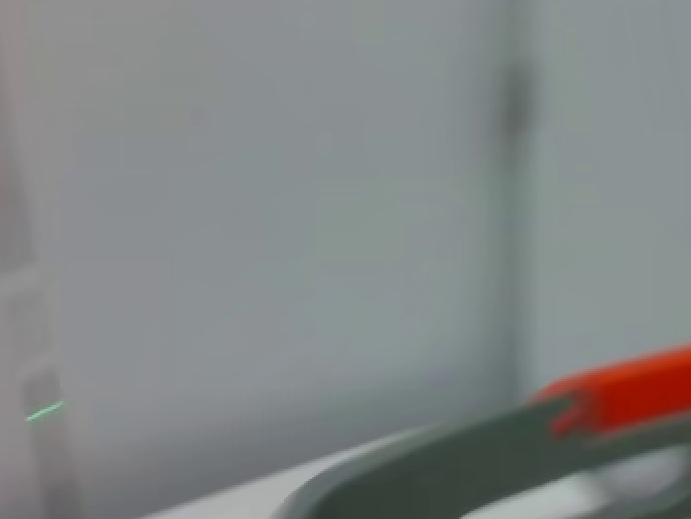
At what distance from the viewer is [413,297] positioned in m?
0.786

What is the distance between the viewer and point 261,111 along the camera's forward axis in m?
0.702

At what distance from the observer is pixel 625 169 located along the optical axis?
0.665m

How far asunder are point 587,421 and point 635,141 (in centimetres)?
24.4

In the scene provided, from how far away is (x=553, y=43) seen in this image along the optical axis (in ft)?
2.316

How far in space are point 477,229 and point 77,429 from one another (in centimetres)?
27.5

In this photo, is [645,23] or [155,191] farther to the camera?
[155,191]

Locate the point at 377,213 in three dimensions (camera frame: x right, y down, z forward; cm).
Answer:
(2.0, -2.9, 75.1)

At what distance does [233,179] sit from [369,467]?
1.105ft

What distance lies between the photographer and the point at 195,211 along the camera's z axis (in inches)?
28.33

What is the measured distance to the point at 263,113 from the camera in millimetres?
703

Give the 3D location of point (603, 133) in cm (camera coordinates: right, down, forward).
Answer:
(14.7, -7.2, 67.9)

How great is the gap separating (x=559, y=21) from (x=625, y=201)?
0.114 m

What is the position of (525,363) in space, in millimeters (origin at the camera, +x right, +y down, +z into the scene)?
(124, 72, 833)

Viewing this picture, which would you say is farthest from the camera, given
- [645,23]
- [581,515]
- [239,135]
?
[239,135]

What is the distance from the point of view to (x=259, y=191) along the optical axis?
2.377 ft

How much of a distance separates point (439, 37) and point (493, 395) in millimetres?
263

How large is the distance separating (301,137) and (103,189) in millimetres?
115

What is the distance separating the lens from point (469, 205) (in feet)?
2.512

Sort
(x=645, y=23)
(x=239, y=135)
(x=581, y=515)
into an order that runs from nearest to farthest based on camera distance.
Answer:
(x=581, y=515) < (x=645, y=23) < (x=239, y=135)

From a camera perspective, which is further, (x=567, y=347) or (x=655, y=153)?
(x=567, y=347)

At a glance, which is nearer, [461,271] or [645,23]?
[645,23]

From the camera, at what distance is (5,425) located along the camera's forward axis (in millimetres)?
745
